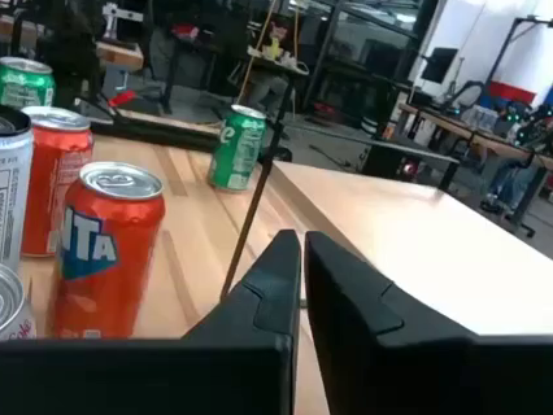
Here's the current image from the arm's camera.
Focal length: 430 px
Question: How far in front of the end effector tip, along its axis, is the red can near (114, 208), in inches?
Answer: 5.5 in

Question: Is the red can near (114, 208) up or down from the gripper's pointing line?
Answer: Down

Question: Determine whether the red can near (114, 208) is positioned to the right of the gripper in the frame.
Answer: No

